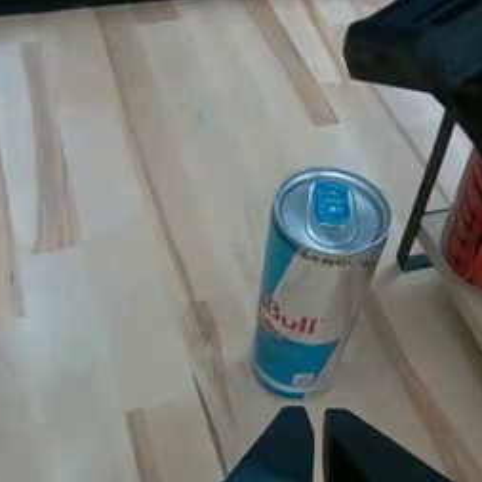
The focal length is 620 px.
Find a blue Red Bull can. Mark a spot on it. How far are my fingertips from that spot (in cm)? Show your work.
Where the fingertips would meet: at (329, 438), depth ≈ 10.9 cm
Blue Red Bull can: at (326, 237), depth ≈ 26.2 cm
Forward = object depth − fingertip depth = 26.2 − 10.9 = 15.3 cm
Right of the fingertips ≈ 1.4 cm
Down from the fingertips ≈ -5.9 cm
Straight-line distance = √(forward² + right² + down²) = √(15.3² + 1.4² + (-5.9)²) = 16.5 cm
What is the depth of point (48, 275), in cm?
39.9
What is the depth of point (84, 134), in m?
0.474
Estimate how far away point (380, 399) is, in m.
0.372
